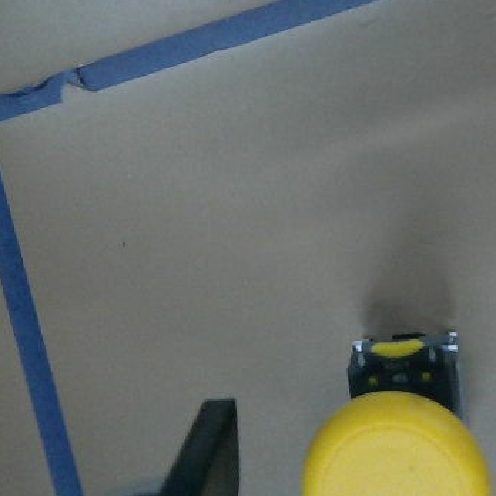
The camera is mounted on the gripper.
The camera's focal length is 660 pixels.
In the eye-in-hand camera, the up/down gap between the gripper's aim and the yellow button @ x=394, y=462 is 6 mm down.
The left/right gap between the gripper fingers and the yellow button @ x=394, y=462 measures 1 mm left.
